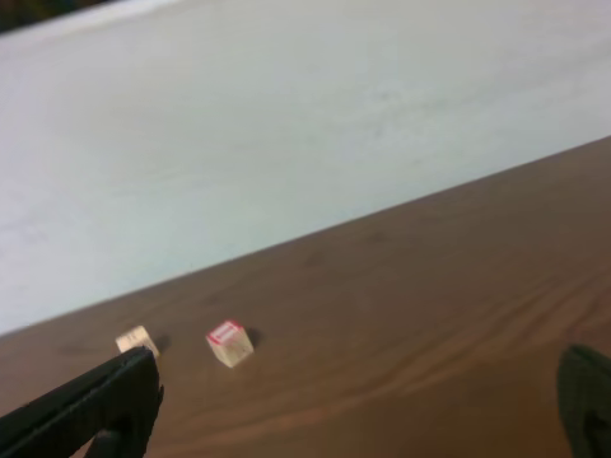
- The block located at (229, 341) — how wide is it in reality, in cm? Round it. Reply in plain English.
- The span of the block located at (229, 341) from edge to edge is 3 centimetres.
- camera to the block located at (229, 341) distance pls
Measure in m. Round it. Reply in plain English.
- Measured from the camera, the block located at (229, 341) is 0.40 metres away.
